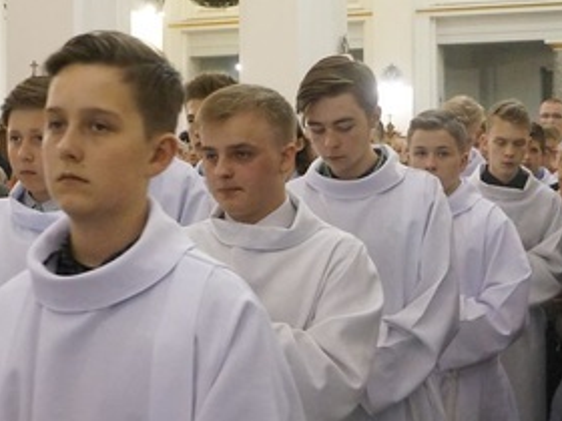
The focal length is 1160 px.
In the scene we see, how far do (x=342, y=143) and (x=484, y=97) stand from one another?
19.4 m

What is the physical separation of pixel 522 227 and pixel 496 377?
1294 mm

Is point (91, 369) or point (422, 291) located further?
point (422, 291)

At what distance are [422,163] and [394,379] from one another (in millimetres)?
1561

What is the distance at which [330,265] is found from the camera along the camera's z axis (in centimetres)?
315

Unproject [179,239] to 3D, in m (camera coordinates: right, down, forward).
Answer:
(-0.18, 0.05, 2.14)

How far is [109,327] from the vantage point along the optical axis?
207 cm

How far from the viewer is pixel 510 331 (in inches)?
185

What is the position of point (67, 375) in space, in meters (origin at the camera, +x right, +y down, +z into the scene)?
(-0.37, 0.29, 2.06)

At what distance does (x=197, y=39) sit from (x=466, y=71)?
5391 millimetres

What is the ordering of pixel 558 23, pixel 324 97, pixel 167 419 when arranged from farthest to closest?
pixel 558 23 → pixel 324 97 → pixel 167 419

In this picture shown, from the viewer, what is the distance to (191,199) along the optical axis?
493cm

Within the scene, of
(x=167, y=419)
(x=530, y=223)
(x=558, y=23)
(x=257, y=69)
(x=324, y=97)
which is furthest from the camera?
(x=558, y=23)

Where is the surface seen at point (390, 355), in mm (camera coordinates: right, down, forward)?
(348, 461, 3709)

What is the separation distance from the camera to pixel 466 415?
15.4 ft

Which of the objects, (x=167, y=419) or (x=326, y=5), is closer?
(x=167, y=419)

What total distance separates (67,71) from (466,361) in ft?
9.39

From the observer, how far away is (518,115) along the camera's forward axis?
230 inches

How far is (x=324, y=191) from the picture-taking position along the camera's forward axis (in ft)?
13.4

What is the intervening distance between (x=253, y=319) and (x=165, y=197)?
288cm

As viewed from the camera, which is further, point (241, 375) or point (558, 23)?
point (558, 23)

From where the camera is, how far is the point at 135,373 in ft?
6.67

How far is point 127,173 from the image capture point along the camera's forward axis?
210 cm
